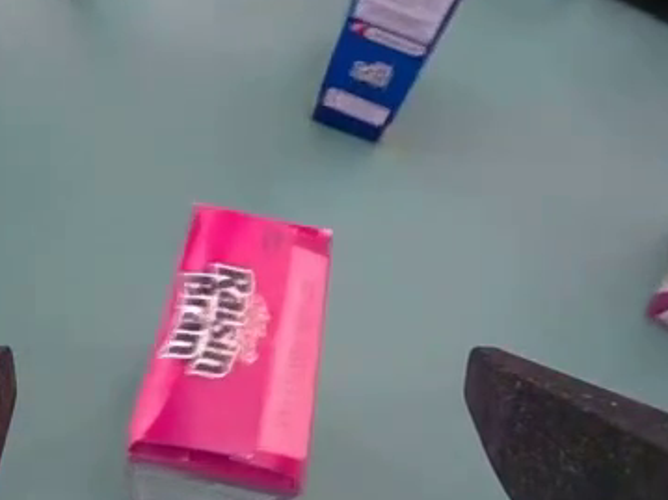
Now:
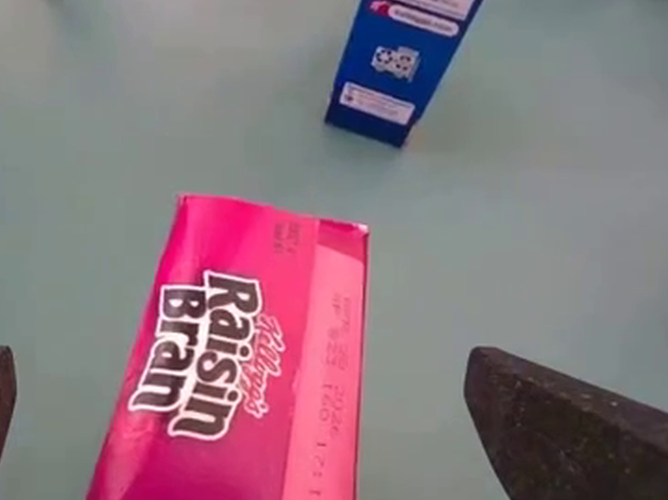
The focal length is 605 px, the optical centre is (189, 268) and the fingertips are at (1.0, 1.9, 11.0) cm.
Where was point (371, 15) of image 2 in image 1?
[352, 35]
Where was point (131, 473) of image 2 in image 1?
[164, 398]
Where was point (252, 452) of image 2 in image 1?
[244, 386]
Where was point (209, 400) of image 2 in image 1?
[217, 352]
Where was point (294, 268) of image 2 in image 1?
[277, 262]
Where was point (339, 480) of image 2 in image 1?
[302, 405]
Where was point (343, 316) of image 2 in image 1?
[309, 296]
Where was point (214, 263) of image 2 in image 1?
[221, 257]
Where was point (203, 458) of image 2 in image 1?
[212, 389]
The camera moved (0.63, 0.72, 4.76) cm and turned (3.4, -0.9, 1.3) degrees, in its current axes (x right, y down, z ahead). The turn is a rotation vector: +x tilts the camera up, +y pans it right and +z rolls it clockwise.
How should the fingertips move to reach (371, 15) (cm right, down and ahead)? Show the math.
In image 1: (352, 35)
Lens distortion: small
Corrected for the turn = (352, 35) rotated by (-3.4, 0.9, -1.3) degrees = (354, 71)
Parallax in y = 71 − 15 = 56 px
Pixels from centre = 71 − 268 = -197 px
Depth = (focal length × move down − pixels from centre × move ahead) / parallax = (605 × 0.72 − (-197) × 4.76) / 56 = (435.6 − (-937.72)) / 56 = 1373.32 / 56 = 24.5 cm
Right of the camera = (x − centre x) × depth / focal length = (371 − 189) × 24.5 / 605 = 7.4 cm
Down from the camera = (y − centre y) × depth / focal length = (15 − 268) × 24.5 / 605 = -10.2 cm
Offset = (right, down, depth) − fingertips = (7.4, -10.2, 24.5) − (1.0, 1.9, 11.0) = (6.4, -12.1, 13.5) cm
Is that point where the fingertips would close? no
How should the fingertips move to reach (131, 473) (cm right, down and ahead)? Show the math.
In image 1: (164, 398)
Lens distortion: small
Corrected for the turn = (164, 398) rotated by (-3.4, 0.9, -1.3) degrees = (177, 436)
Parallax in x = 177 − 131 = 46 px
Pixels from centre = 177 − 189 = -12 px
Depth = (focal length × move right − pixels from centre × move ahead) / parallax = (605 × 0.63 − (-12) × 4.76) / 46 = (381.15 − (-57.12)) / 46 = 438.27 / 46 = 9.5 cm
Right of the camera = (x − centre x) × depth / focal length = (131 − 189) × 9.5 / 605 = -0.9 cm
Down from the camera = (y − centre y) × depth / focal length = (473 − 268) × 9.5 / 605 = 3.2 cm
Offset = (right, down, depth) − fingertips = (-0.9, 3.2, 9.5) − (1.0, 1.9, 11.0) = (-1.9, 1.3, -1.5) cm
Is that point where the fingertips would close? yes
